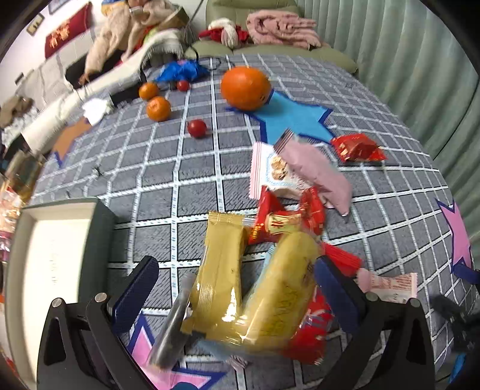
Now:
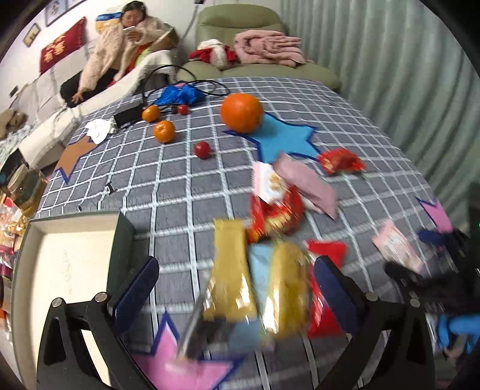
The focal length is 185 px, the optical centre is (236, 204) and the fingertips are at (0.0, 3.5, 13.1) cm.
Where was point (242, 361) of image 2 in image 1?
[220, 378]
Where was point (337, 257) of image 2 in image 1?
[346, 267]
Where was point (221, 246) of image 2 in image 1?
[212, 244]
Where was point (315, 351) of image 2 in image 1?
[304, 376]
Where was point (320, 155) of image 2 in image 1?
[335, 139]
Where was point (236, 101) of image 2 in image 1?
[238, 74]
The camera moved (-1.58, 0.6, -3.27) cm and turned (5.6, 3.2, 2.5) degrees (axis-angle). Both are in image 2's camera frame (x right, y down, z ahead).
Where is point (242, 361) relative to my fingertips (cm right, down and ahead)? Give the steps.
In image 1: (220, 378)
Lens distortion: too large to triangulate
Estimated depth ≈ 11.1 cm
Right of the camera ≈ 0.5 cm
Down from the camera ≈ 12.9 cm
From the fingertips = (right, down, depth) - fingertips = (0.5, 12.9, 11.1) - (0.0, 3.5, 13.1) = (0.5, 9.4, -2.0) cm
Between the fingers? no
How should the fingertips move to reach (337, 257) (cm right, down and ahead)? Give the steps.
In image 1: (346, 267)
Lens distortion: large, but it has little effect on this depth
With the camera's turn undone = (346, 267) rotated by (-5.6, -3.2, -2.5) degrees = (339, 281)
Shift in y = 281 - 257 = 24 px
Pixels from centre = 281 - 204 = 77 px
Depth = (focal length * move down - pixels from centre * move ahead) / shift = (185 * 0.6 - 77 * (-3.27)) / 24 = (111 - (-251.79)) / 24 = 362.79 / 24 = 15.1 cm
Right of the camera ≈ 9.6 cm
Down from the camera ≈ 5.0 cm
From the fingertips = (right, down, depth) - fingertips = (9.6, 5.0, 15.1) - (0.0, 3.5, 13.1) = (9.6, 1.5, 2.0) cm
Between the fingers? no
